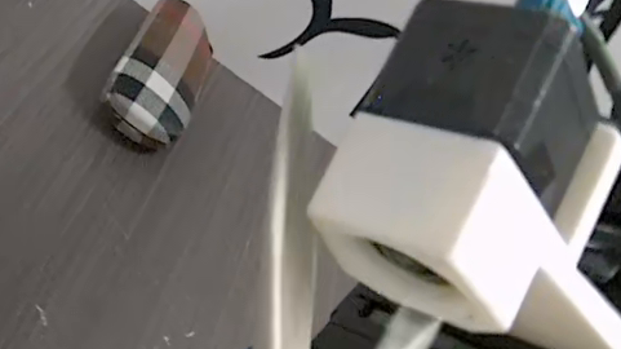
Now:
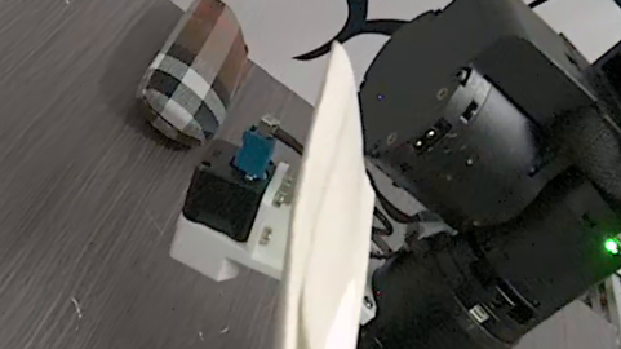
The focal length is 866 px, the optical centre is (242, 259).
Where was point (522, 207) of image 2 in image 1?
moved
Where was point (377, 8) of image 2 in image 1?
[341, 7]
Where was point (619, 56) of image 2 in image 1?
moved
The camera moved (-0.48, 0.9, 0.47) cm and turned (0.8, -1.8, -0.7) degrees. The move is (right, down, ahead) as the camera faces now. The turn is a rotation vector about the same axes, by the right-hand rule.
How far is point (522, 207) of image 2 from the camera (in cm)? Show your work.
Same point in image 1: it moved, so can't triangulate
Estimated depth ~ 29.7 cm
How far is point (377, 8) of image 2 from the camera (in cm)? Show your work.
Same point in image 1: (341, 7)
Lens distortion: small, but non-square pixels can throw off triangulation
Estimated depth ~ 70.3 cm
